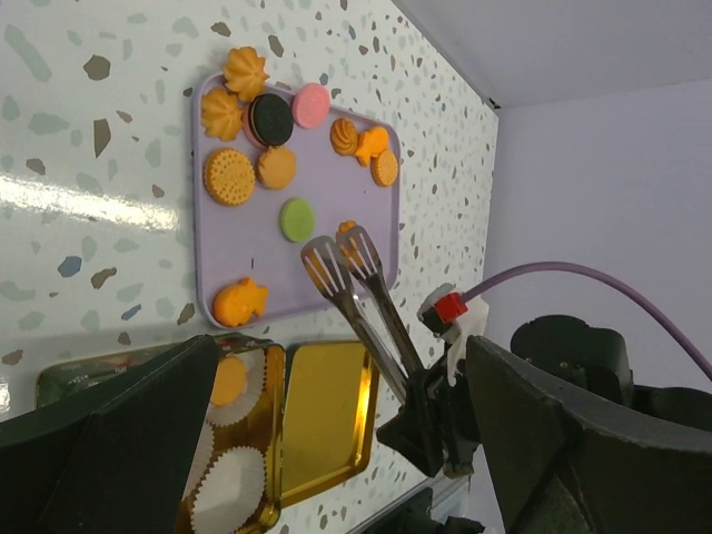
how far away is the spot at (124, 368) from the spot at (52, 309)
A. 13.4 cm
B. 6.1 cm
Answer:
B
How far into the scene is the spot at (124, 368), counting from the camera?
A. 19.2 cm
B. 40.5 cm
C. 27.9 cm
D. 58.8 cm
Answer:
C
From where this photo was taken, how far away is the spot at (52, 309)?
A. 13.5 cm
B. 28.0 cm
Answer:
B
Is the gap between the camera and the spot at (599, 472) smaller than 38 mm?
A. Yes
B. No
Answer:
B
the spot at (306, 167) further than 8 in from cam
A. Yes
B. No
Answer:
A
